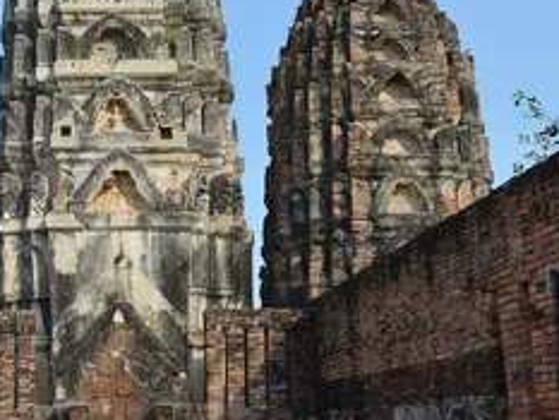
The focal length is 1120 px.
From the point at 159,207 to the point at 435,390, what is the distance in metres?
10.3

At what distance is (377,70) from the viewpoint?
2626cm

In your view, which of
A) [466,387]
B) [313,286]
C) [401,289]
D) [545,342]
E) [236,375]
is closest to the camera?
[545,342]

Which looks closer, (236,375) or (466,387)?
(466,387)

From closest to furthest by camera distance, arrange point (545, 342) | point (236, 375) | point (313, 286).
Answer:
point (545, 342) < point (236, 375) < point (313, 286)

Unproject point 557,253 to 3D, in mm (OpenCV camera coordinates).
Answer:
(1854, 294, 7892)

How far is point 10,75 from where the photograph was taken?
22.8 meters

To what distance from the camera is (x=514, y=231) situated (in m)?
8.68

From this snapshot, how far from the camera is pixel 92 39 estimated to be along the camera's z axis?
22.6 m

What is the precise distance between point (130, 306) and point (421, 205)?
9.59 m

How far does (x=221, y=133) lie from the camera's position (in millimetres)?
22603

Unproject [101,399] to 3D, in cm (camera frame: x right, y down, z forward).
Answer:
(-270, 289, 1685)

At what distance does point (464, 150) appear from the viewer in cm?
2670

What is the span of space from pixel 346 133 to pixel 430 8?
4.21 metres

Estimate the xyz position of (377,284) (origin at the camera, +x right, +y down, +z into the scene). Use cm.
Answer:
(106, 82, 1258)

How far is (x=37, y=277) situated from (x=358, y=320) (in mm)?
7903

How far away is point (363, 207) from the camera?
25.4 meters

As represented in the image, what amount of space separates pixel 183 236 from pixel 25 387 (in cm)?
509

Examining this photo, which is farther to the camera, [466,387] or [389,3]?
[389,3]

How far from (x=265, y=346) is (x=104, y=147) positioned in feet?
22.3

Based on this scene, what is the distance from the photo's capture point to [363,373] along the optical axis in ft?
43.6

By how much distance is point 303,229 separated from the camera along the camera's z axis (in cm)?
2594
